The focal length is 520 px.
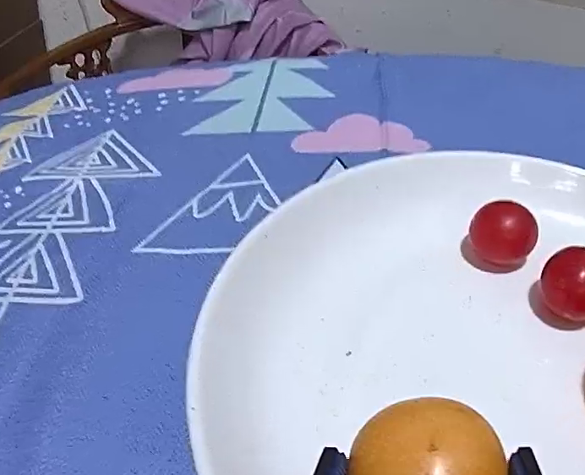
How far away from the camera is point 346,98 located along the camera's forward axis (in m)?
0.376

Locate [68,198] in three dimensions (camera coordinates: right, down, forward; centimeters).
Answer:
(-14.1, -2.9, 30.4)

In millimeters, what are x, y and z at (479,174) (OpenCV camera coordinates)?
(91, -33, 247)

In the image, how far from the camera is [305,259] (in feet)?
0.691

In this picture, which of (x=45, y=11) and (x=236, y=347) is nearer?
(x=236, y=347)

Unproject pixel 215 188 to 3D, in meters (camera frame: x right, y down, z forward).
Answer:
(-0.044, -0.028, 0.295)

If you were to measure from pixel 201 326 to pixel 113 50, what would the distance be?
1184 millimetres

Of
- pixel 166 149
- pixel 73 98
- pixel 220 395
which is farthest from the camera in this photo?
pixel 73 98

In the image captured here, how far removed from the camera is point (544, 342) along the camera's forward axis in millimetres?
189

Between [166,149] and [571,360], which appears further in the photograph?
[166,149]

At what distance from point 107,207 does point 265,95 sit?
0.153 metres

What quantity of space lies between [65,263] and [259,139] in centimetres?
14.5

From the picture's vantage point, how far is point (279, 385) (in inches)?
6.82

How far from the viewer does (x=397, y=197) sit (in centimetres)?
23.8

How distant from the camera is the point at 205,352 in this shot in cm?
16.0

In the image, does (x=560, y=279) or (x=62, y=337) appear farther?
(x=62, y=337)

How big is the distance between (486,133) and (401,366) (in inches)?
8.48

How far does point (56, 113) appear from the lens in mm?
405

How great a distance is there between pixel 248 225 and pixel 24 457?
0.507 feet

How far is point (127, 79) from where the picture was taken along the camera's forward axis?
17.33 inches

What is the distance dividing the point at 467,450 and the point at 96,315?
0.179 metres

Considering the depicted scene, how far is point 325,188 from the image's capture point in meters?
0.227

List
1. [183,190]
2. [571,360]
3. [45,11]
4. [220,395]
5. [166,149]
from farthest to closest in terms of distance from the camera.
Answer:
[45,11] → [166,149] → [183,190] → [571,360] → [220,395]
